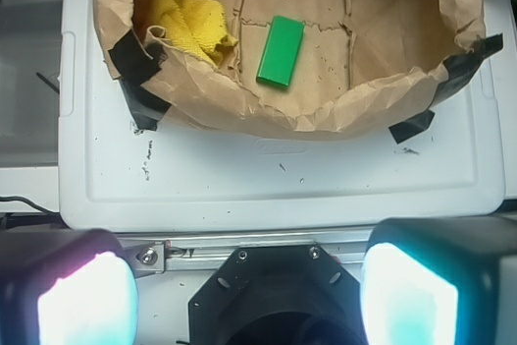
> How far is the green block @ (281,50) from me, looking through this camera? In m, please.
The depth is 0.287 meters.
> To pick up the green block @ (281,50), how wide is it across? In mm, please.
About 31 millimeters, judging by the image.
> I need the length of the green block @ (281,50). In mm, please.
Best guess, 62 millimeters.
